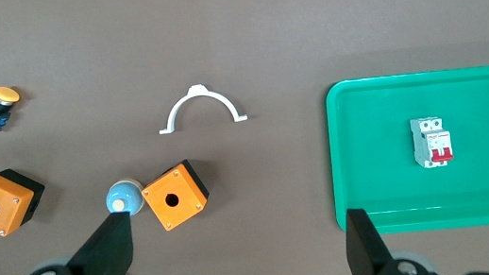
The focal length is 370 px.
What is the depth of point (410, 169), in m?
0.629
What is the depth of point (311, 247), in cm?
64.3
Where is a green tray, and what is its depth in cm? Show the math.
Location: (485, 186)
Edge pixels: (426, 72), (440, 228)
Size in the image = sqrt((440 - 426)^2 + (228 - 72)^2) = 157 px
Actual size: about 26.2 cm
Depth = focal length * actual size / size in the image = 370 * 26.2 / 157 = 61.7 cm
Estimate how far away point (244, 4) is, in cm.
62.2
